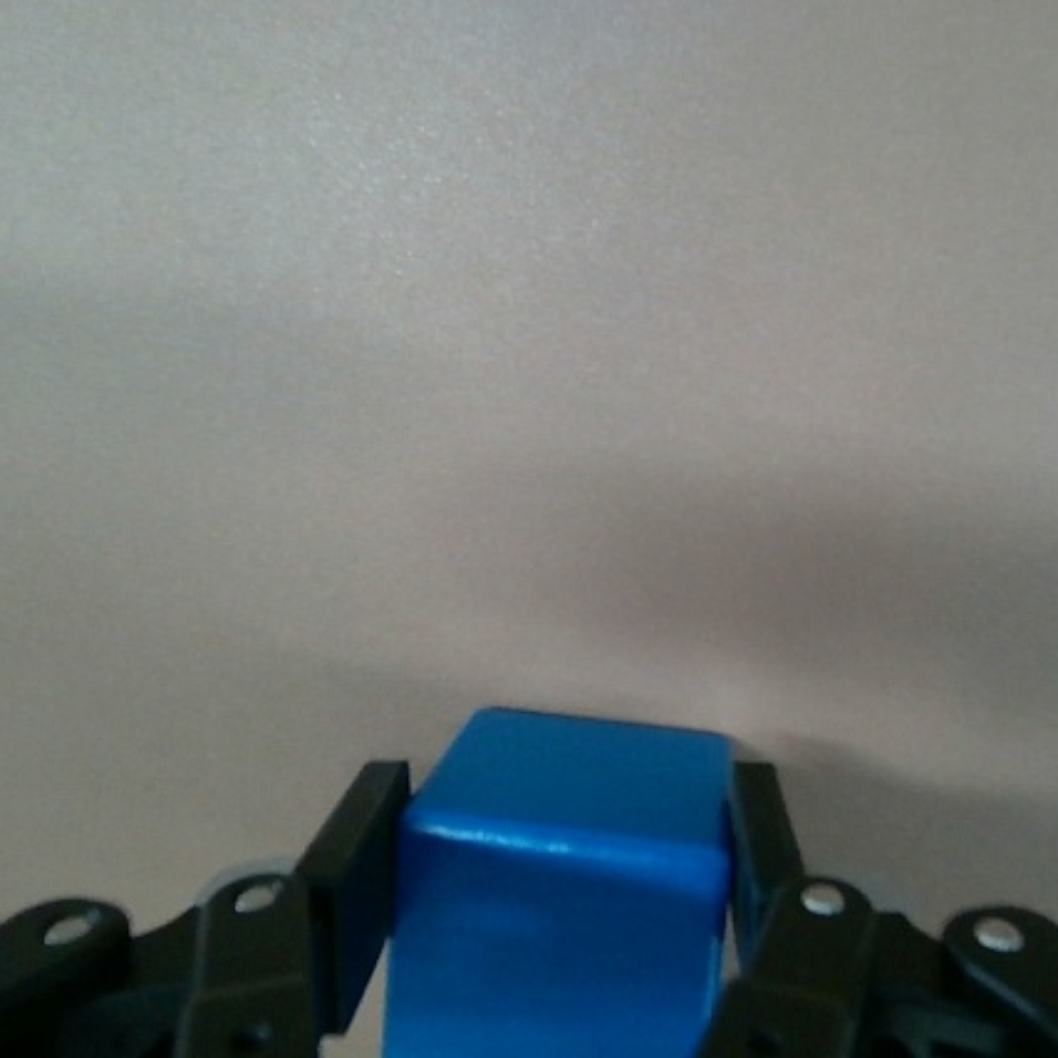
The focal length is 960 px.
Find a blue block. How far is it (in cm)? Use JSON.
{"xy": [563, 878], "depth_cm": 13.3}
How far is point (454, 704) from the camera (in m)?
0.188
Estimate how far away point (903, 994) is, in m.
0.105
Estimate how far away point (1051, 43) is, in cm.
16.5
